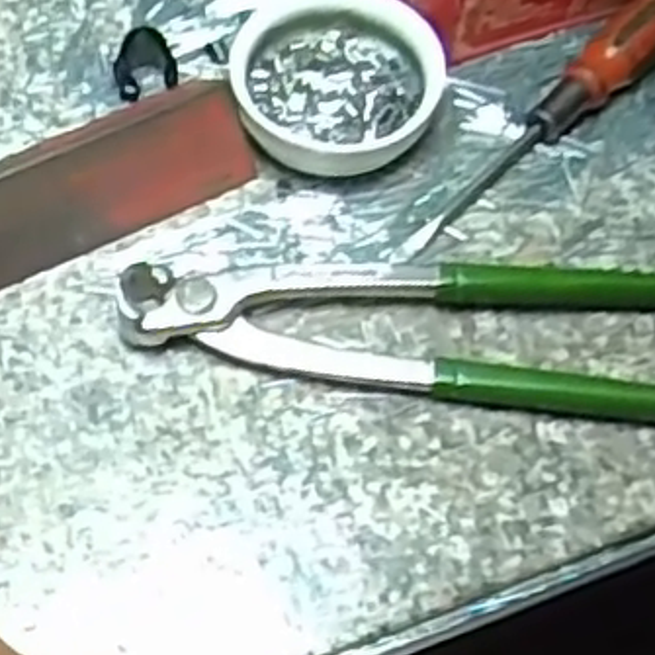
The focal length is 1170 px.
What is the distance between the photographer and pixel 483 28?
0.442 m

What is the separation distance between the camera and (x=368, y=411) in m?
0.379

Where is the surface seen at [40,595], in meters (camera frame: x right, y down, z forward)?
(-0.085, 0.080, 0.339)

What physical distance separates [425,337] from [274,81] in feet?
0.372

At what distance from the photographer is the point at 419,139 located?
0.433 metres

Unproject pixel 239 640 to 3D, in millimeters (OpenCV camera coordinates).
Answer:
(-26, 91, 338)

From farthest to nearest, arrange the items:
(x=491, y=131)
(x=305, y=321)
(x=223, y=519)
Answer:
(x=491, y=131) > (x=305, y=321) > (x=223, y=519)

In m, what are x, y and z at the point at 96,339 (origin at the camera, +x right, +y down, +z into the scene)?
(-0.076, 0.004, 0.383)

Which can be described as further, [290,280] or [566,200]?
[566,200]

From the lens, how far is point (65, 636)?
0.334 m

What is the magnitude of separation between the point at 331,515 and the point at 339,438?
26mm

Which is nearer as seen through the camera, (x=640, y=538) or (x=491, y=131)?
(x=640, y=538)

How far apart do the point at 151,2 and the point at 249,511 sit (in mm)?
215

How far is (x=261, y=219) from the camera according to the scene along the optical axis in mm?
413

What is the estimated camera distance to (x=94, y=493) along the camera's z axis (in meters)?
0.356

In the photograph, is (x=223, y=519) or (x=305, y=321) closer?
(x=223, y=519)

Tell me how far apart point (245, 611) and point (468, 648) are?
9.70 inches

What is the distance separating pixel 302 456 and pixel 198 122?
123 millimetres

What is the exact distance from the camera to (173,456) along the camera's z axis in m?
0.365

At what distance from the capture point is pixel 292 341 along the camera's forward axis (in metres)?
0.388

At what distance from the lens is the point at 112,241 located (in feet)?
1.323

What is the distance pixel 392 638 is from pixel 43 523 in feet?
0.358

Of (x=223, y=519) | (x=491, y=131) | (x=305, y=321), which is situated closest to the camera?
(x=223, y=519)
